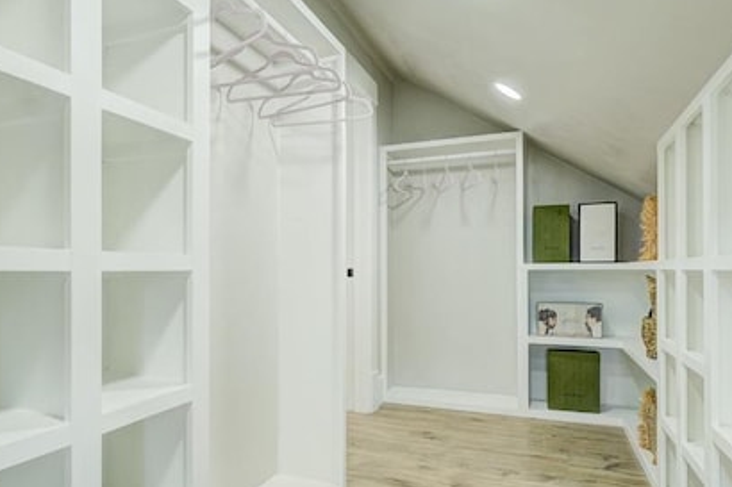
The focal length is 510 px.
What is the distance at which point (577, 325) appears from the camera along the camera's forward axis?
11.2 feet

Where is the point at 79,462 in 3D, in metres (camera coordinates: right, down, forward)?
(-0.53, 0.41, 0.89)

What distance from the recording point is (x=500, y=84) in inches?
106

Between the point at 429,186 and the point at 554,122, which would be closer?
the point at 554,122

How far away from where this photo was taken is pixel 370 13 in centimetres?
282

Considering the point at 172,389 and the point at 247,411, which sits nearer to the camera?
the point at 172,389

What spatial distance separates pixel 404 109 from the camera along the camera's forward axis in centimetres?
401

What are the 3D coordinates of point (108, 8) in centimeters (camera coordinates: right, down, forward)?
(-61, -55, 120)

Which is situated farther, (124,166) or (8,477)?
(124,166)

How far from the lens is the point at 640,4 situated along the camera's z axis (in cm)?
153

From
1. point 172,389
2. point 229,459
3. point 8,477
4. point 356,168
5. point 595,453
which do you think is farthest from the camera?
point 356,168

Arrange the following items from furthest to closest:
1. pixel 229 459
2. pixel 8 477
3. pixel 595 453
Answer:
pixel 595 453 > pixel 229 459 > pixel 8 477

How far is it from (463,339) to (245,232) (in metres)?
2.20

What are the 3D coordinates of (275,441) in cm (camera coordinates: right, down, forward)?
(-41, 90, 220)

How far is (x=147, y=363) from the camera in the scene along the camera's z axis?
4.01 ft

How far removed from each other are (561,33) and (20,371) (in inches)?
76.2

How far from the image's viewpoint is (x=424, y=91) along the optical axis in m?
3.96

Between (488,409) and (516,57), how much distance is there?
7.26 feet

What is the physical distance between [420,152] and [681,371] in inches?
92.6

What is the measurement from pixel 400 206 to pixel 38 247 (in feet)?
10.4

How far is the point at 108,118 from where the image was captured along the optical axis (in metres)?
1.04

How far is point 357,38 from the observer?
11.0ft

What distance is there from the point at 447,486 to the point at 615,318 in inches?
74.3
